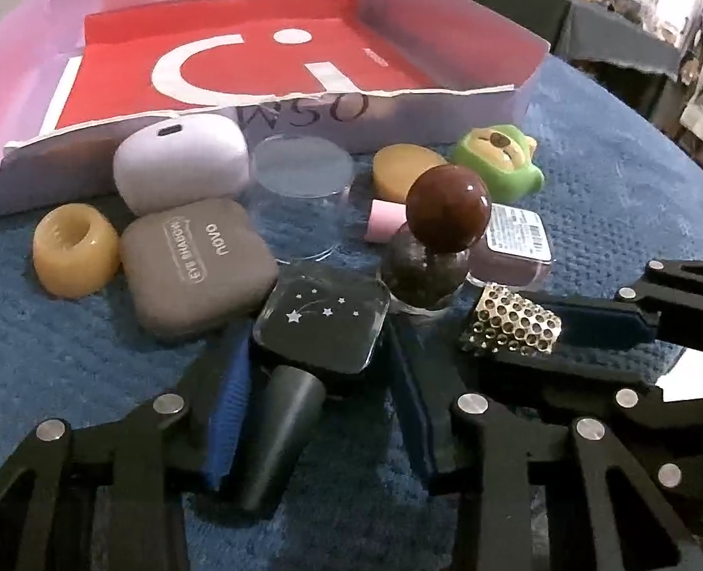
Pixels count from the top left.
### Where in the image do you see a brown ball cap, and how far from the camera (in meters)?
(443, 215), 0.111 m

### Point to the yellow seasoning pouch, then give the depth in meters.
Not in frame

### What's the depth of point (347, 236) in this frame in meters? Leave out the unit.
0.164

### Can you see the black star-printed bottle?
Yes

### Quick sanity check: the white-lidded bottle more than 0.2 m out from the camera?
White-lidded bottle not found

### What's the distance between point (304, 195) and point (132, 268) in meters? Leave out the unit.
0.062

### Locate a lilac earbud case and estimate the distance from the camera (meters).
(181, 162), 0.123 m

